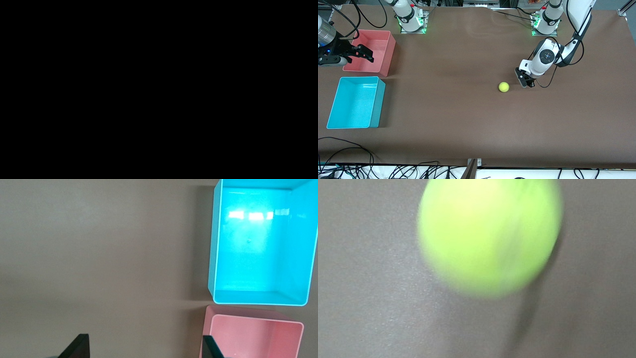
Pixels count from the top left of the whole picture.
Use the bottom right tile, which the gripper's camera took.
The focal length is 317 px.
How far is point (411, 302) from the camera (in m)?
0.184
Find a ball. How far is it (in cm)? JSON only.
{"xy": [491, 215], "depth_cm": 15.6}
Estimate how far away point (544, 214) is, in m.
0.168
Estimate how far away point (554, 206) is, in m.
0.177
